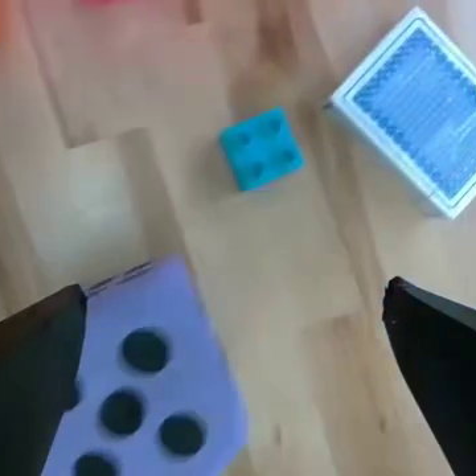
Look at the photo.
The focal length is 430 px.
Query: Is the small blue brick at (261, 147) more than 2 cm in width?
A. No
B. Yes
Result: B
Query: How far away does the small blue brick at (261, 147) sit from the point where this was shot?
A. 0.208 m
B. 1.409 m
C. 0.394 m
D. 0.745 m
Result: A
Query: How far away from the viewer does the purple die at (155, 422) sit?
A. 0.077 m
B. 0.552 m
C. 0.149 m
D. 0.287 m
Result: C
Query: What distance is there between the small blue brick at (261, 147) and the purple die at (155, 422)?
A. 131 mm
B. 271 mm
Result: A
